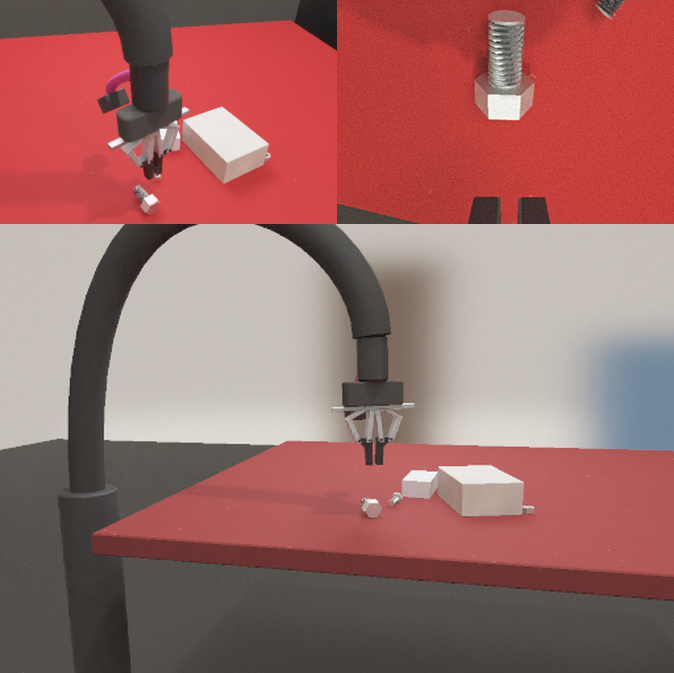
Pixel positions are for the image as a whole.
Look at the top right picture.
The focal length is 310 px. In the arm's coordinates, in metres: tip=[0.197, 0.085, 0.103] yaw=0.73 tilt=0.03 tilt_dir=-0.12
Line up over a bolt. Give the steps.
Bolt: at (505, 70)
Going straight down, the gripper lands at: (508, 112)
Gap right in the picture ≈ -0.002 m
Gap up in the picture ≈ 0.019 m
Picture right, in the arm's axes = (cos(yaw), sin(yaw)) = (cos(0.73), sin(0.73)) = (0.745, 0.667)
Picture up, in the arm's axes = (-sin(yaw), cos(yaw)) = (-0.667, 0.745)
Move = gap right * picture right + gap up * picture up = -0.002 * (0.745, 0.667) + 0.019 * (-0.667, 0.745) = (-0.014, 0.013) m
New position = tip + move = (0.197, 0.085) + (-0.014, 0.013) = (0.183, 0.098) m
Distance to move = sqrt((-0.014)^2 + 0.013^2) = 0.019 m
Already lined up (within 0.02 m)? 0.019 < 0.02, so yes
